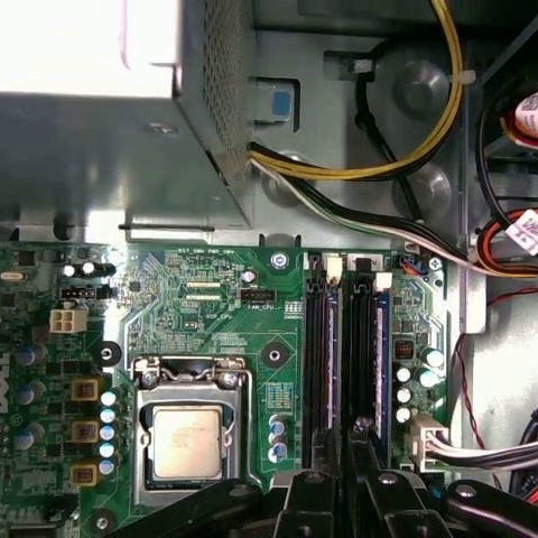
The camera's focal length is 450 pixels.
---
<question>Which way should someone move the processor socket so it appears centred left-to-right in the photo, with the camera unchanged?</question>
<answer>right</answer>
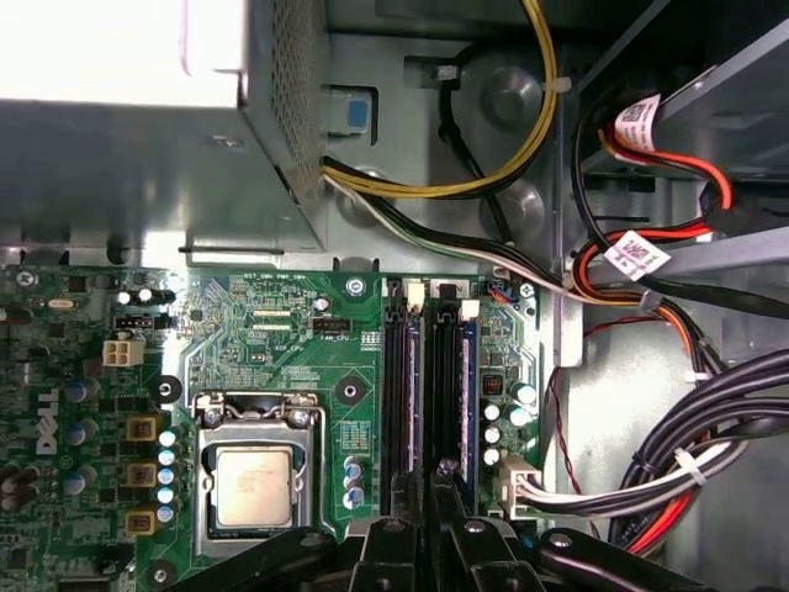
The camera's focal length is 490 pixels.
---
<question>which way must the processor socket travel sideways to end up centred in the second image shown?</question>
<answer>right</answer>
